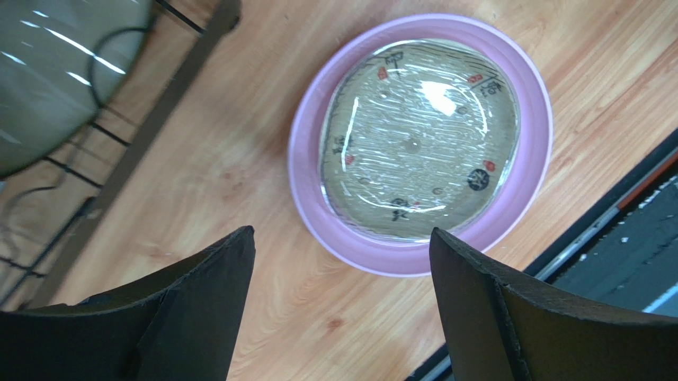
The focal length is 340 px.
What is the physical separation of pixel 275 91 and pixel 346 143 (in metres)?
0.064

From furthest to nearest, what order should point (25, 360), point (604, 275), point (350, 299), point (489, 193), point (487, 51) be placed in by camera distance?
point (604, 275)
point (350, 299)
point (489, 193)
point (487, 51)
point (25, 360)

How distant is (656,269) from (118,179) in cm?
51.4

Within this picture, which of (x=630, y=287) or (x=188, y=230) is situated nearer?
(x=188, y=230)

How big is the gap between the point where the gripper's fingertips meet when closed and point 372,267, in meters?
0.147

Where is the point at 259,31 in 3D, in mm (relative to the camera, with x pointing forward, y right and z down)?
(232, -57, -110)

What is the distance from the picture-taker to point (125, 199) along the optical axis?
0.265 meters

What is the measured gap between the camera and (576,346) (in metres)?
0.055

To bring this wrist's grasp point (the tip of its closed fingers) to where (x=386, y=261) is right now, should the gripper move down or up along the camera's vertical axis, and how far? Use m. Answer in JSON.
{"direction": "down", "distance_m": 0.038}

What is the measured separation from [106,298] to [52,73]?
176 mm

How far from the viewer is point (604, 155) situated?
0.995 ft

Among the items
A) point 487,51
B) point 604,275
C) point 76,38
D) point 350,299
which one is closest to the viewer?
point 76,38

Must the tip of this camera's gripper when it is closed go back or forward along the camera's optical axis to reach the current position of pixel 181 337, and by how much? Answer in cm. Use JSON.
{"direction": "back", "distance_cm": 6.8}

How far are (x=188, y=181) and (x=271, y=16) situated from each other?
0.448ft

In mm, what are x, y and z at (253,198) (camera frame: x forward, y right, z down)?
(278, -72, 3)

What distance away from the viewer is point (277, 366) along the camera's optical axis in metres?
0.351

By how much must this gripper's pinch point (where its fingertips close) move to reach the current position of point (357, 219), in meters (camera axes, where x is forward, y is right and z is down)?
(0.122, 0.011, 0.001)

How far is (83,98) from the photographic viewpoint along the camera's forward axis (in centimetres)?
20.3

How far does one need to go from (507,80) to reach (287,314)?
0.896ft

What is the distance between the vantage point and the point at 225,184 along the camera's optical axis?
0.270m

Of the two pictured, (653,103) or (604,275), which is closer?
(653,103)

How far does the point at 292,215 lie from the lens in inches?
11.32

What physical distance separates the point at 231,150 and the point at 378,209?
0.406 feet

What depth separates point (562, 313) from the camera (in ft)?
0.199

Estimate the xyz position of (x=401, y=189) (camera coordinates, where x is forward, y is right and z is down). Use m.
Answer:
(0.279, 0.047, -0.004)

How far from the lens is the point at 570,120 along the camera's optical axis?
0.938 ft

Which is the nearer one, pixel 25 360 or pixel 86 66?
pixel 25 360
